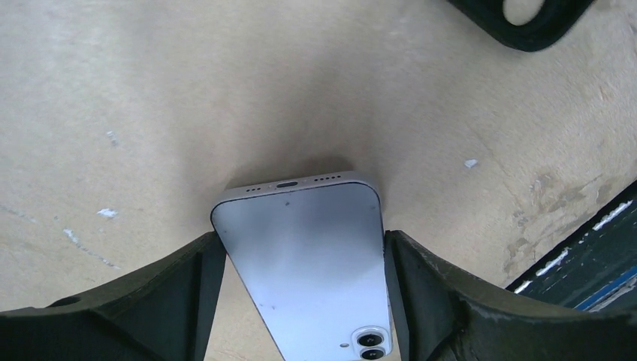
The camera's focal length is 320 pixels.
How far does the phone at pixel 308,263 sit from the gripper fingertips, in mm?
12
